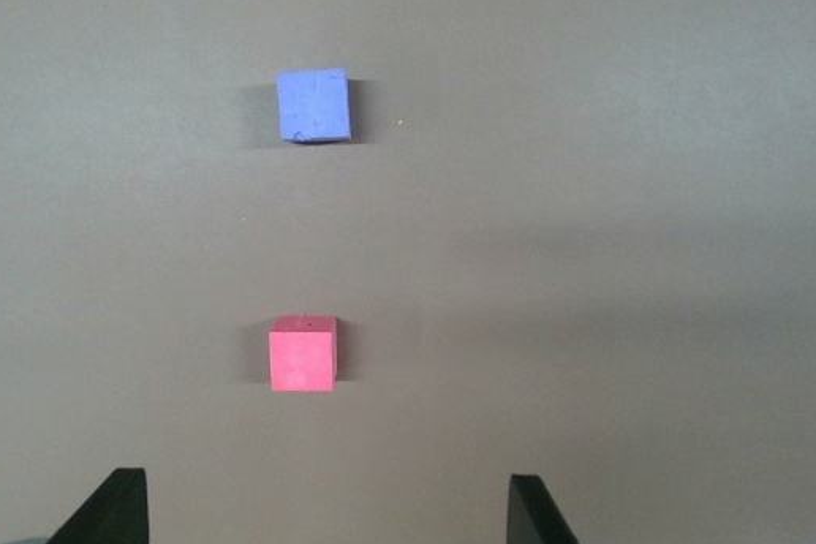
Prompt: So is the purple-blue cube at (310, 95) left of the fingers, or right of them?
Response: left

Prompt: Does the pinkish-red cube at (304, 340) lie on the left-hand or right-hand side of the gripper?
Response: left

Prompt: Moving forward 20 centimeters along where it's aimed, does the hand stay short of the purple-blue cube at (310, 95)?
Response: yes

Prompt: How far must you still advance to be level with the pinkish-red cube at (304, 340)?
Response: 0.417 meters

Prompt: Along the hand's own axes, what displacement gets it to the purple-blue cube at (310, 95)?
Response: left: 0.040 meters / up: 0.189 meters / forward: 0.396 meters

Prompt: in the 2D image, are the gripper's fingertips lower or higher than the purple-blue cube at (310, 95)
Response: lower

